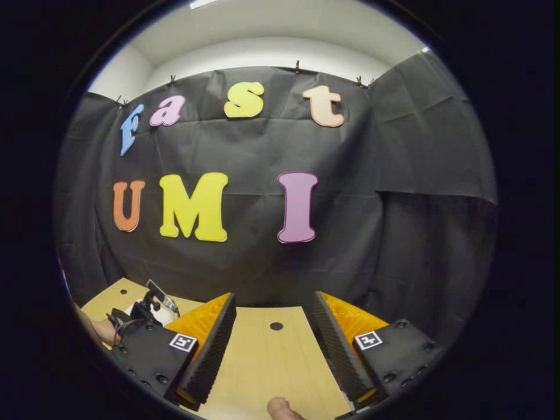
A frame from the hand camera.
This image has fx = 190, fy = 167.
1. How far away from the viewer does point [262, 270] sit?
about 795 millimetres
2. Let me know the depth of point [190, 135].
about 759 millimetres
3. Point [371, 264] — depth?
about 882 millimetres
4. Point [259, 244] is how far from point [305, 178]?
about 365 millimetres
5. Give me the range from the camera to point [305, 178].
about 790 millimetres
